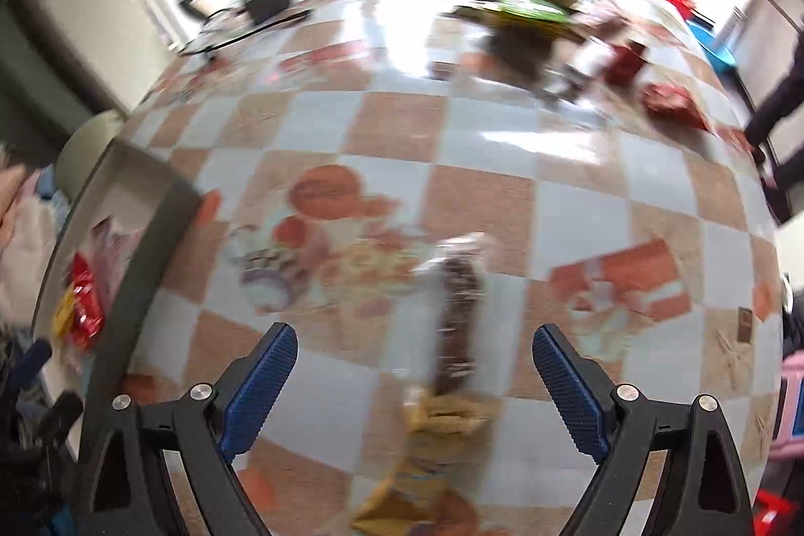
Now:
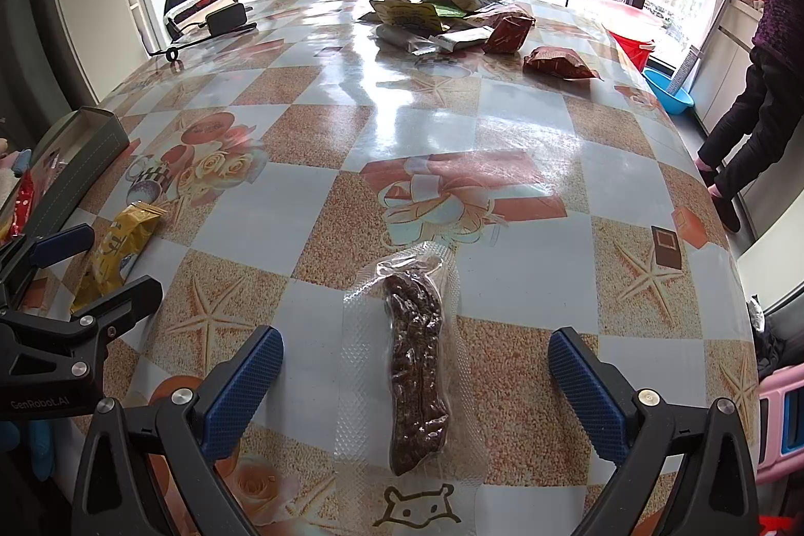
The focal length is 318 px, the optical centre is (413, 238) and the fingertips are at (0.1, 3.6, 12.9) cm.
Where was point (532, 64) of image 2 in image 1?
[657, 110]
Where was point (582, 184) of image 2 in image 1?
[702, 274]
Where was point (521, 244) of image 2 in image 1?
[663, 342]
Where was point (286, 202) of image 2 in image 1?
[482, 318]
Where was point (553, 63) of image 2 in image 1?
[675, 111]
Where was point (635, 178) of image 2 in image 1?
[734, 259]
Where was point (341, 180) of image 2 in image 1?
[530, 291]
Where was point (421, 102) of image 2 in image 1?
[576, 174]
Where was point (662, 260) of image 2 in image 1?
[740, 337]
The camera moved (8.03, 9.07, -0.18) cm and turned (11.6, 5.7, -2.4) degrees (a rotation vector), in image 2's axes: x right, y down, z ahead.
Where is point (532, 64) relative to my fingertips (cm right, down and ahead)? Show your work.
Same point in image 1: (657, 110)
Lens distortion: noticeable, but triangulation still works here
With the camera's turn undone = (657, 110) rotated by (-11.6, -5.7, 2.4) degrees = (603, 194)
Shift in y = 194 - 64 = 130 px
Pixels from centre = 194 - 238 = -44 px
Depth = (focal length * move down - pixels from centre * move ahead) / shift = (318 * 9.07 - (-44) * (-0.18)) / 130 = (2884.26 - 7.92) / 130 = 2876.34 / 130 = 22.1 cm
Right of the camera: about 9.8 cm
Down from the camera: about -14.4 cm
From the fingertips = (right, down, depth) - fingertips = (9.8, -14.4, 22.1) - (0.1, 3.6, 12.9) = (9.7, -18.0, 9.2) cm
Would the fingertips close on that exact spot? no
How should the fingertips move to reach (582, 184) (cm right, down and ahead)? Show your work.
Same point in image 1: (702, 274)
Lens distortion: too large to triangulate
Depth: about 15.4 cm
Right of the camera: about 9.2 cm
Down from the camera: about -2.9 cm
From the fingertips = (right, down, depth) - fingertips = (9.2, -2.9, 15.4) - (0.1, 3.6, 12.9) = (9.1, -6.5, 2.5) cm
Would the fingertips close on that exact spot? no
